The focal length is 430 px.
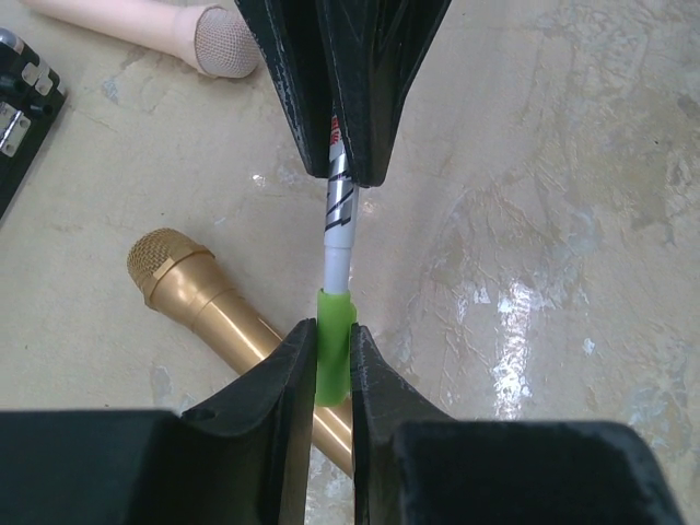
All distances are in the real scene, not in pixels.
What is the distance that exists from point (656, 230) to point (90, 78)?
1.456 feet

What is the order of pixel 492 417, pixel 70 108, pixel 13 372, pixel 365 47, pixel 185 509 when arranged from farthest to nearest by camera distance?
pixel 70 108
pixel 13 372
pixel 492 417
pixel 365 47
pixel 185 509

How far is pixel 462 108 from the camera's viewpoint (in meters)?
0.31

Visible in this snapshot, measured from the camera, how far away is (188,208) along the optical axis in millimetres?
307

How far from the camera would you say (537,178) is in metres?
0.29

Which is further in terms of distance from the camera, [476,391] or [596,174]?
[596,174]

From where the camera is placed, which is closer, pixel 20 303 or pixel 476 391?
pixel 476 391

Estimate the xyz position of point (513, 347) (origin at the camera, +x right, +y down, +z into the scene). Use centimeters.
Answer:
(9.6, 5.0, 26.0)

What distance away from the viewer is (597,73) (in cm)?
31.3

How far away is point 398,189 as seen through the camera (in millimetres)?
298

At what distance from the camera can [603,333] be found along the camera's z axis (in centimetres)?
25.8

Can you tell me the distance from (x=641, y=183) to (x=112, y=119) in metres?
0.40

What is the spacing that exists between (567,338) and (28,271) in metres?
0.37

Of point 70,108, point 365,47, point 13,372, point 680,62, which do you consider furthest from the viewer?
point 70,108

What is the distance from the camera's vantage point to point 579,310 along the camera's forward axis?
0.26 meters

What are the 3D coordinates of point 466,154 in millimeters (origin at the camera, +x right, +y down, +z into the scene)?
(78, -79, 301)

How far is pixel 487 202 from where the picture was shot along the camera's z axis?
289 mm

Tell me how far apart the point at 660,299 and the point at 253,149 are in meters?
0.29

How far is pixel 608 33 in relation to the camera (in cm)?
32.3

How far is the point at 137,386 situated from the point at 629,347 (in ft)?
1.01

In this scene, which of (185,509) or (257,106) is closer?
(185,509)

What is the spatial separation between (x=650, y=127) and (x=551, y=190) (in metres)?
0.09

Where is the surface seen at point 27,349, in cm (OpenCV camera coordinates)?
(-22.3, 5.6, 28.5)
